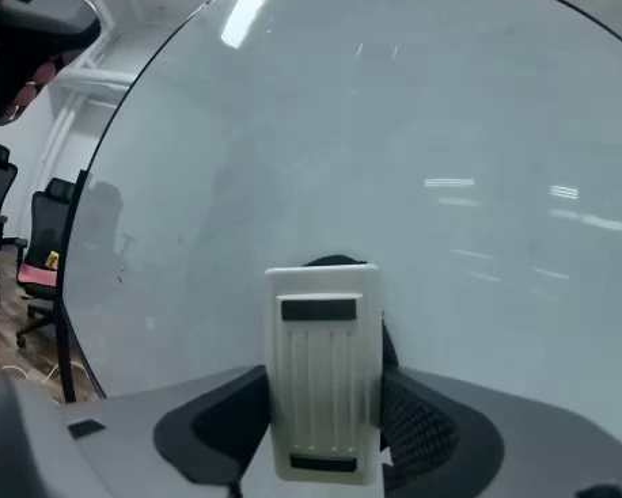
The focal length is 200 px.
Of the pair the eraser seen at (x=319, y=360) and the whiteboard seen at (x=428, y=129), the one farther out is the whiteboard.
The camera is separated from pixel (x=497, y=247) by 9 cm.
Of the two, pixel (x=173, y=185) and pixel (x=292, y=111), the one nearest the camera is pixel (x=292, y=111).
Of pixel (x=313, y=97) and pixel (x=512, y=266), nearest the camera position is pixel (x=512, y=266).
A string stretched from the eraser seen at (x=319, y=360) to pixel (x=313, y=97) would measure 18 cm.
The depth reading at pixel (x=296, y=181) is 14 cm.
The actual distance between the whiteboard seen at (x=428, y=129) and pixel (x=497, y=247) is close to 9 cm.
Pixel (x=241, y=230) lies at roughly 16 cm from the camera.
